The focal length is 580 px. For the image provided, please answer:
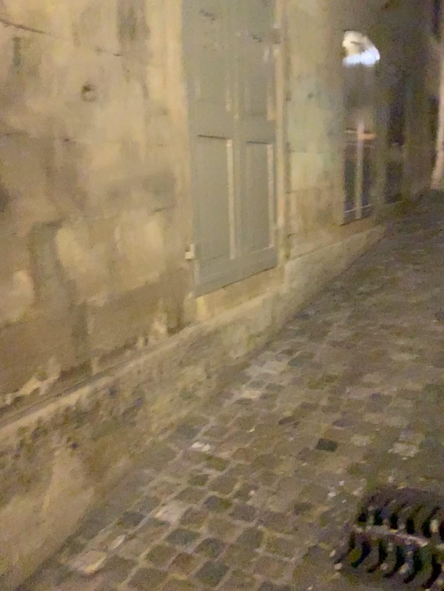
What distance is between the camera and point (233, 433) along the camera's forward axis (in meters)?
2.68

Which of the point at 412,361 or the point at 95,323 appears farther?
the point at 412,361

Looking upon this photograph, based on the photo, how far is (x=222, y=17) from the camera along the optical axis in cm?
293

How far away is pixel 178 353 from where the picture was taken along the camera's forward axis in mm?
2741

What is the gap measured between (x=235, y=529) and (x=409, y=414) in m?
1.14

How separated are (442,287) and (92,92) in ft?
11.2

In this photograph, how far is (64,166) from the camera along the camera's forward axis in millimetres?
1980

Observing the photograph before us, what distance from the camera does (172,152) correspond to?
102 inches

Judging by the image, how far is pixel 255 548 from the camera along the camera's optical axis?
6.48ft

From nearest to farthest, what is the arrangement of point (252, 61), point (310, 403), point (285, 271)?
point (310, 403), point (252, 61), point (285, 271)

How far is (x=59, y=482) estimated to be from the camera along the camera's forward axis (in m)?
2.03

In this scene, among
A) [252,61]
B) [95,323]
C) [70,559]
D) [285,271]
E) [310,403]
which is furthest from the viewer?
[285,271]

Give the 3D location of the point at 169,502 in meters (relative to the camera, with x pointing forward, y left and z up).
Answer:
(2.22, 0.20, -0.78)

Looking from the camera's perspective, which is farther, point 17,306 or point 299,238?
point 299,238

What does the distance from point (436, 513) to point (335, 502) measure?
363 mm

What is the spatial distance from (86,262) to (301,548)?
1240 mm

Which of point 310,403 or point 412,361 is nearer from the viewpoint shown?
point 310,403

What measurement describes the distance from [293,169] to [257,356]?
54.6 inches

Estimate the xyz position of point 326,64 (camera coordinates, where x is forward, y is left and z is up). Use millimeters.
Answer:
(4556, -825, 1822)

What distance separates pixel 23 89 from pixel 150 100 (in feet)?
2.37

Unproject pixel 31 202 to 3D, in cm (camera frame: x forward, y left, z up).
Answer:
(185, 61, 30)

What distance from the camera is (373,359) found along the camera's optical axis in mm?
3400

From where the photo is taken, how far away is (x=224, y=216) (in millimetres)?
3119
